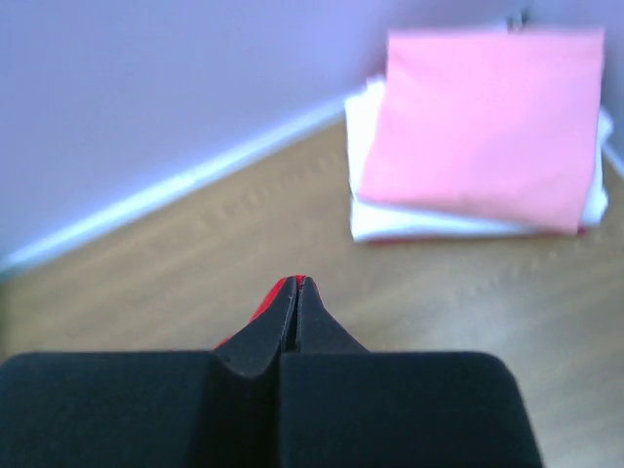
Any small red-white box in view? No
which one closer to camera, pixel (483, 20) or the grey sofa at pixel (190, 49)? Not in the image
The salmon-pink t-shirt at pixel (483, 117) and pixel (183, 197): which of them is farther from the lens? Pixel (183, 197)
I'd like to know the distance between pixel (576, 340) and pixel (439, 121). About 26.9 centimeters
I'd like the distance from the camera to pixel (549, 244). About 42.2 centimeters
